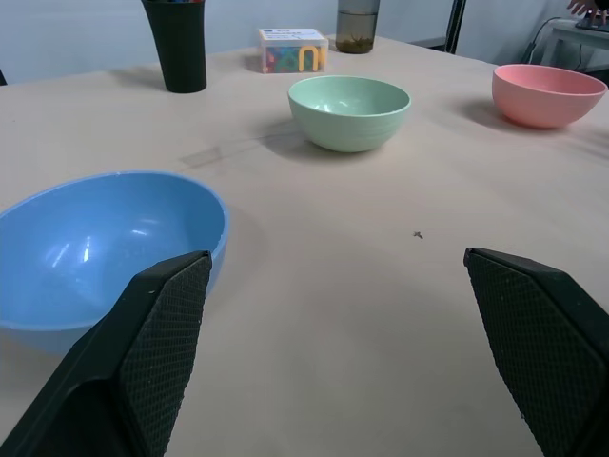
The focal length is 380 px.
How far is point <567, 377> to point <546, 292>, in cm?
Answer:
Best guess: 1.5 cm.
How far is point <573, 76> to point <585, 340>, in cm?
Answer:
Best guess: 59.9 cm.
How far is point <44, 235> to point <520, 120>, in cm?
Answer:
Best guess: 53.7 cm.
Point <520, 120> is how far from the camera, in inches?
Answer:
Depth: 19.3 in.
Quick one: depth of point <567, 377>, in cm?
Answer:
6.4 cm from the camera.
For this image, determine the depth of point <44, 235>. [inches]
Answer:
The depth is 9.7 in.
